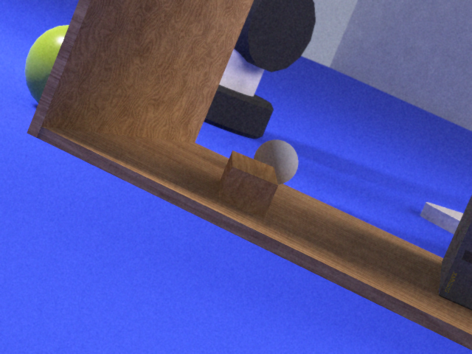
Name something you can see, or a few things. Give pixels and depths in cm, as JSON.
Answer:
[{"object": "block", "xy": [248, 184], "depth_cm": 65.9}]

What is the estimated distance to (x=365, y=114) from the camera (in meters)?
2.588

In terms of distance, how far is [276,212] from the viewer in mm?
698

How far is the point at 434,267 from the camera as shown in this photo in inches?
29.27

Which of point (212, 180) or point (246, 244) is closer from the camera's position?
point (246, 244)

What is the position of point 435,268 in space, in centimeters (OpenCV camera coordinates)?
(12.1, 5.5, 74.3)

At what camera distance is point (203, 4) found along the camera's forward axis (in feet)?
2.548

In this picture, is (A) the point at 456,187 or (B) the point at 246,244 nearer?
(B) the point at 246,244

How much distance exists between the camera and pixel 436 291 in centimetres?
65.8

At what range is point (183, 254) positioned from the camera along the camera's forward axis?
20.59 inches

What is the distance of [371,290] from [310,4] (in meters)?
0.560

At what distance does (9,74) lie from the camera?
0.870m

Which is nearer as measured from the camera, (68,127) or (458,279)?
(458,279)

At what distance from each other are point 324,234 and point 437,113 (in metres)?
4.905

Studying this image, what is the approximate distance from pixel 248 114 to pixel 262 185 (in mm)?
444

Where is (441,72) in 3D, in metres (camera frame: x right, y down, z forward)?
(0.934, -0.475, 5.564)

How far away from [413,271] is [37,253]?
1.034ft

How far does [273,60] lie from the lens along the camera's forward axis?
1.108 meters
